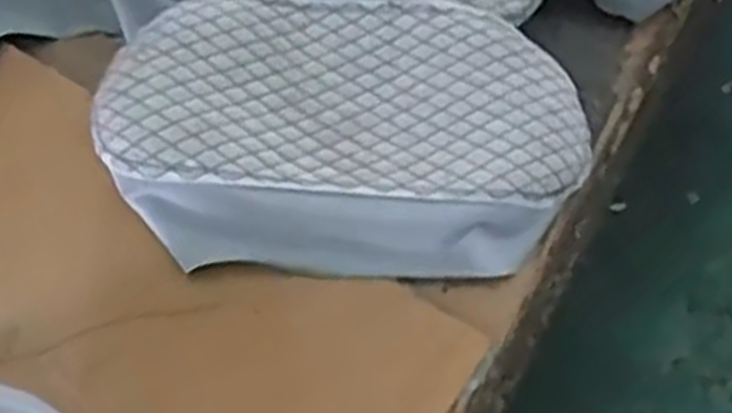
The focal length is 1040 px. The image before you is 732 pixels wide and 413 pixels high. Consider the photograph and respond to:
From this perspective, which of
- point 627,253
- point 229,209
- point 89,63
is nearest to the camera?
point 229,209

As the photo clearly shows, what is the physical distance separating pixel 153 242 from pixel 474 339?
221 mm

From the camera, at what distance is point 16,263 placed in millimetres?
693

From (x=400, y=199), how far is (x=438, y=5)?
152mm

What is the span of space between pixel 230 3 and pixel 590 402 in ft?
2.863

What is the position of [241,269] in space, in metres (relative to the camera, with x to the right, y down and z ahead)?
(-0.082, 0.042, 0.688)

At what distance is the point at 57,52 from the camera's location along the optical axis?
0.791 m

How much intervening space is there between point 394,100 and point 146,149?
168 millimetres

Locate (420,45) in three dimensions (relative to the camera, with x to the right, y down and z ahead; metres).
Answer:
(0.037, -0.111, 0.718)

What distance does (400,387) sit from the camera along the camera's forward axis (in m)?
0.665

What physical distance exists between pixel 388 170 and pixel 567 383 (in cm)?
80.2

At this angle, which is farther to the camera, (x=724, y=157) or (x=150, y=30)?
(x=724, y=157)

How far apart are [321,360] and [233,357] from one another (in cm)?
5.8

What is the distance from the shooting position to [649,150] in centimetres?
150.8

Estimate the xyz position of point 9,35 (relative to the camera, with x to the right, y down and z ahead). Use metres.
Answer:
(-0.261, -0.125, 0.766)

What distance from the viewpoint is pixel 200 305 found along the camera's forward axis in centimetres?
68.1

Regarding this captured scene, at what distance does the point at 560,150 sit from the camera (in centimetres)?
68.1

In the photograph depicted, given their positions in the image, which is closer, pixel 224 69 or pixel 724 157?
pixel 224 69

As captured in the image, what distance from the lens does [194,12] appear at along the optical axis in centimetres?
70.6

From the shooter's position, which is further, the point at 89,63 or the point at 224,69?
the point at 89,63

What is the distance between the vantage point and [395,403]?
0.662 m

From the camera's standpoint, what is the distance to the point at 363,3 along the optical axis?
72.9 cm

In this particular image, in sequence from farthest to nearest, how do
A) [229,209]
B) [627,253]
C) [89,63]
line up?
[627,253] → [89,63] → [229,209]
